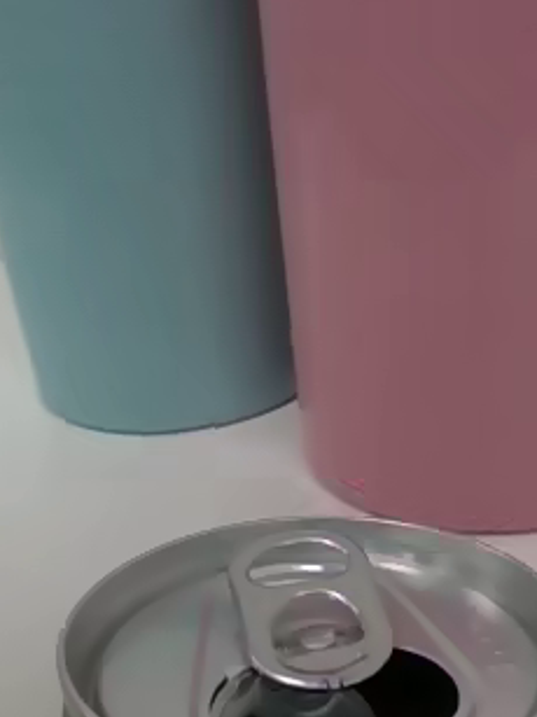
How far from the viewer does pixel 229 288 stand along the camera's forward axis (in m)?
0.411

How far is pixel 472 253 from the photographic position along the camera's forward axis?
0.293 m

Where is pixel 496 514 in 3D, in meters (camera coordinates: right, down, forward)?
(0.083, 0.057, 0.327)

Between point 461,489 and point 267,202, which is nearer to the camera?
point 461,489

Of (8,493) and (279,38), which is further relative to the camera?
(8,493)

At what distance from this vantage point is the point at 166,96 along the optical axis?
1.224 ft

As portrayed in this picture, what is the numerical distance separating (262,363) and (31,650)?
0.604 ft

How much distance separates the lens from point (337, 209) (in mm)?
311

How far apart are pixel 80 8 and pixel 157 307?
118 mm

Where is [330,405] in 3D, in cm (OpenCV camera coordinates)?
(2.4, 1.8, 35.0)

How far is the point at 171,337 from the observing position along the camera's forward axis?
411 mm

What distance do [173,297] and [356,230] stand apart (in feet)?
0.393

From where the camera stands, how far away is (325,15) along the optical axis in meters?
0.287

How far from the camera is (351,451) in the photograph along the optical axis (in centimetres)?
34.7

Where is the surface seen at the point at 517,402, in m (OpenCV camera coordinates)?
(0.085, 0.016, 0.311)

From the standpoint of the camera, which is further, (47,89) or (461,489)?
(47,89)

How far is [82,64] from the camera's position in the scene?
366mm

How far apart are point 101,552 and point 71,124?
0.548ft

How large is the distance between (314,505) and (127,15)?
0.195 metres

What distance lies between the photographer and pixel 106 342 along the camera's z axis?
0.415 m

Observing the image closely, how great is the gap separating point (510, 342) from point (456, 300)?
2.3 cm
